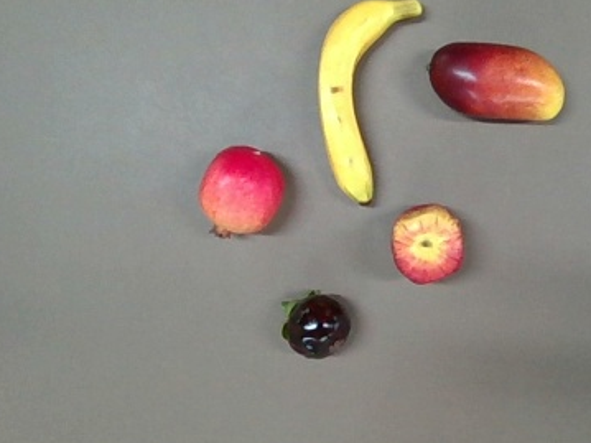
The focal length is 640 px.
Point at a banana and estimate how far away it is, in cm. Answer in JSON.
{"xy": [341, 94], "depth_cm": 57.2}
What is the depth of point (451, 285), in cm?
62.4
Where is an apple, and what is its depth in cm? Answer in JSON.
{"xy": [428, 246], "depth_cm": 55.8}
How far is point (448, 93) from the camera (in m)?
0.563
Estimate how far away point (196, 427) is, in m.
0.656
